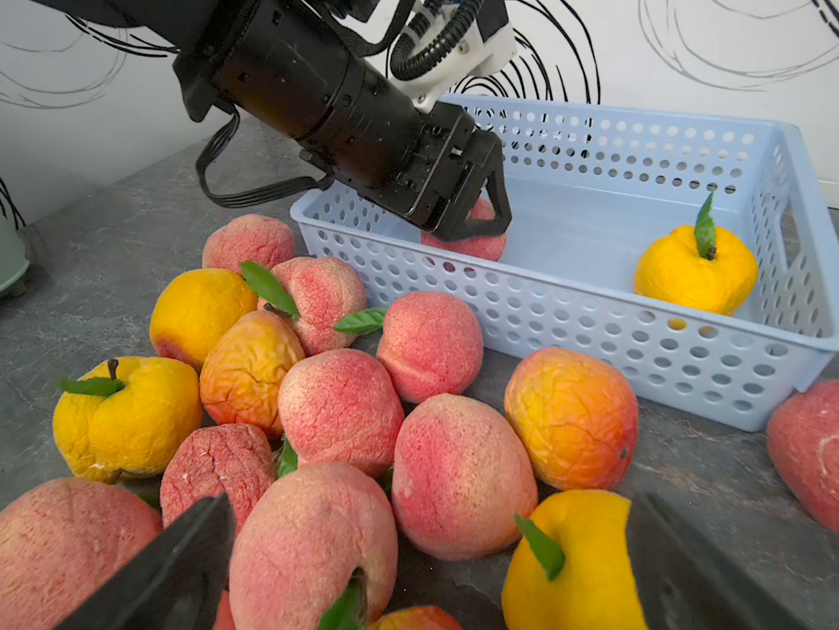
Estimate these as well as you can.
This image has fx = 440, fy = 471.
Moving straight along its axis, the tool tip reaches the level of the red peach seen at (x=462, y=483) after 2.5 inches.
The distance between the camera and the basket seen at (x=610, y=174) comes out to 17.6 inches.
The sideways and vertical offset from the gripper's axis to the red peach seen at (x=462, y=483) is 0.5 inches right and 2.8 inches down.
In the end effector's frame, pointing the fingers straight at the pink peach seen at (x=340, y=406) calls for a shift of 1.8 inches left and 2.7 inches down.
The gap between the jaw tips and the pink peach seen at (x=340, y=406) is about 5.2 inches.
